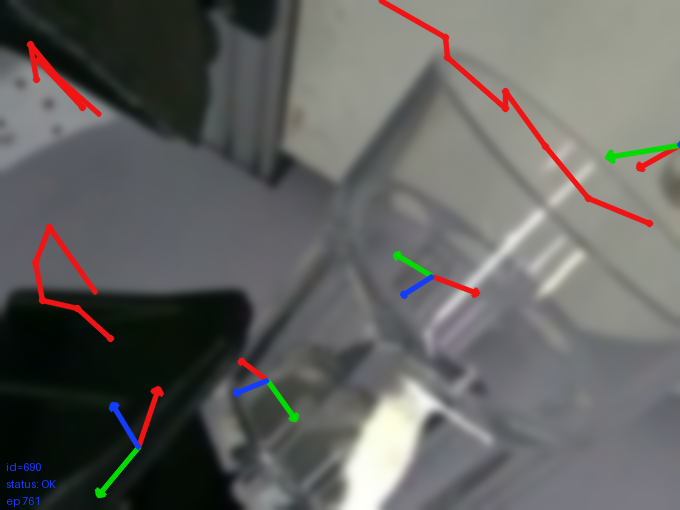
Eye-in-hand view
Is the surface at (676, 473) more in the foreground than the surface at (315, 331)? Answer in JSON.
{"estimate": false}
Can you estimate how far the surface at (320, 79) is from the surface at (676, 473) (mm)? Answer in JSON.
{"estimate_mm": 450}
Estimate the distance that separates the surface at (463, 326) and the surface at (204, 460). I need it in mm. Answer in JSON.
{"estimate_mm": 139}
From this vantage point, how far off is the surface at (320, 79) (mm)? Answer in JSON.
{"estimate_mm": 759}
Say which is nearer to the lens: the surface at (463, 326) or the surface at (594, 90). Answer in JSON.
{"estimate": "surface at (463, 326)"}
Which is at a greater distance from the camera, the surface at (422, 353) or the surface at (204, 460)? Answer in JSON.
{"estimate": "surface at (204, 460)"}
